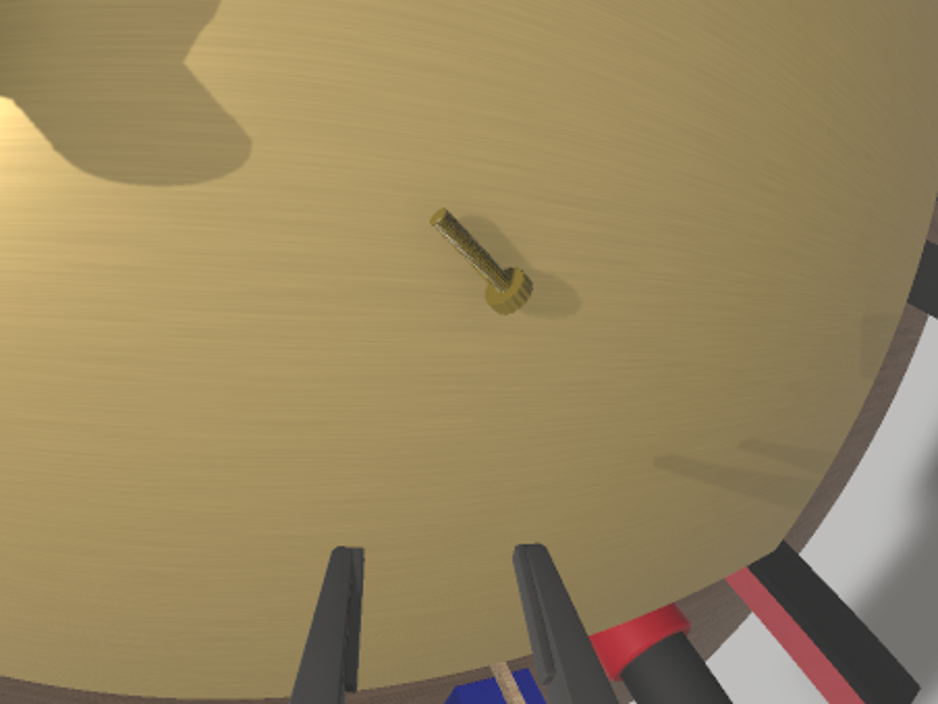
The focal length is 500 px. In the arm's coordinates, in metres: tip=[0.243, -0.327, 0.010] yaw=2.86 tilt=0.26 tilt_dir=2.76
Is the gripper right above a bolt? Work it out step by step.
Bolt: pixel (505, 285)
Where the gripper would land: (365, 373)
Gap right in the image ≈ 0.039 m
Gap up in the image ≈ 0.030 m
Image right, in the arm's axes = (cos(yaw), sin(yaw)) = (cos(2.86), sin(2.86)) = (-0.961, 0.278)
Image up, in the arm's axes = (-sin(yaw), cos(yaw)) = (-0.278, -0.961)
Move = gap right × image right + gap up × image up = 0.039 × (-0.961, 0.278) + 0.030 × (-0.278, -0.961) = (-0.046, -0.018) m
Target = tip + move = (0.243, -0.327) + (-0.046, -0.018) = (0.197, -0.345) m
Length of the move = √((-0.046)² + (-0.018)²) = 0.049 m
Lined up (within 0.02 m)? 0.049 ≥ 0.02, so no
